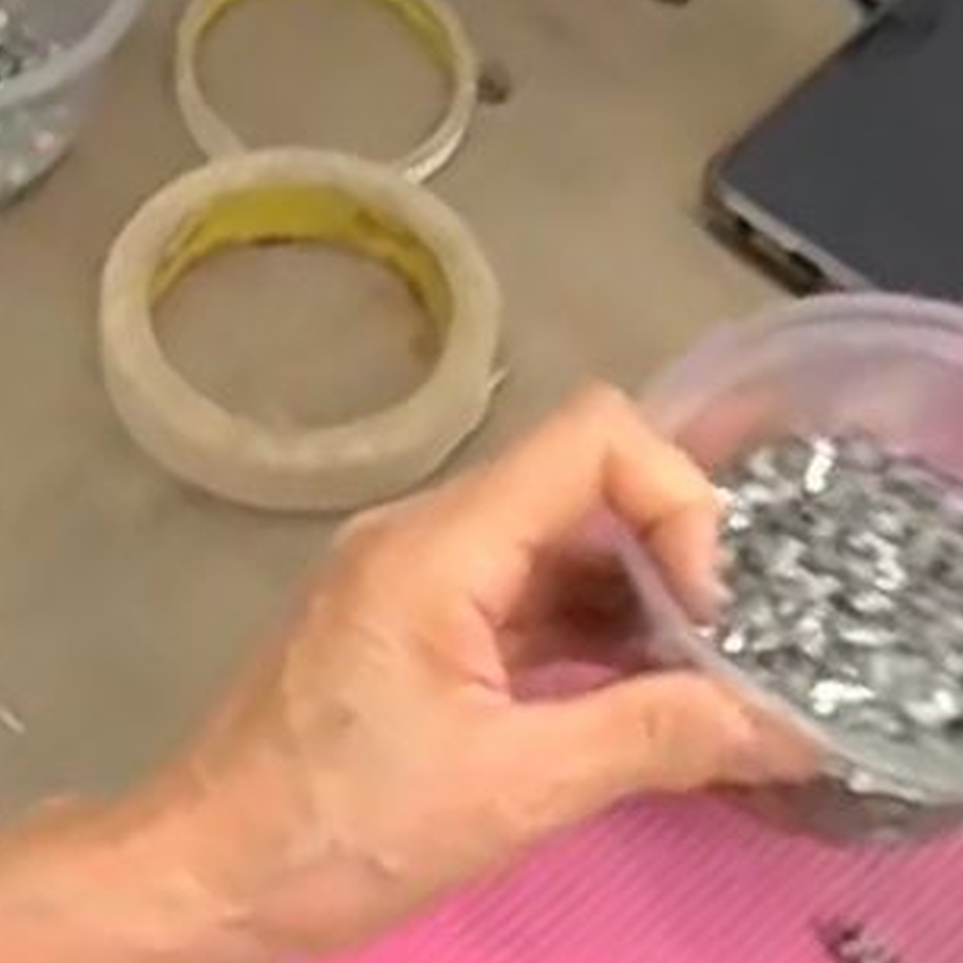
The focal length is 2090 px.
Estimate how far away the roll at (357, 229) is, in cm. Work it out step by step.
Opposite edges: (97, 334), (501, 334)
True span ≈ 10.1 cm
Apparent span = 501 − 97 = 404 px
Depth = focal length × true span / apparent span = 2090 × 10.1 / 404 = 52.2 cm
